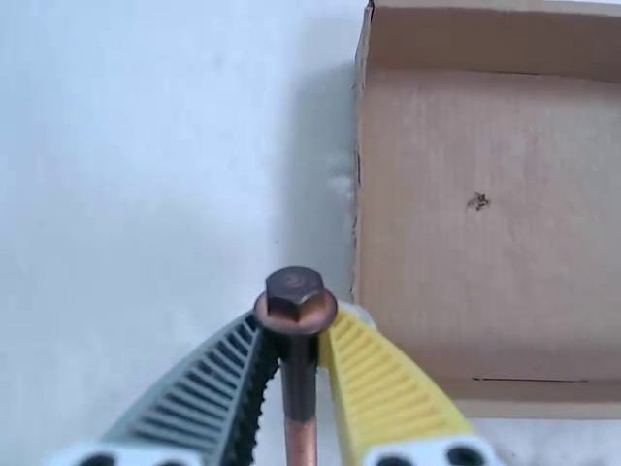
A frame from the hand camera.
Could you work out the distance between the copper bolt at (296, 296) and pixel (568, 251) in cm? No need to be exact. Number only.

16

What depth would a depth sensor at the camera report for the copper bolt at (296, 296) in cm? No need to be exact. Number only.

11

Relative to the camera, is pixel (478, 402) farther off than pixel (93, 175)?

No

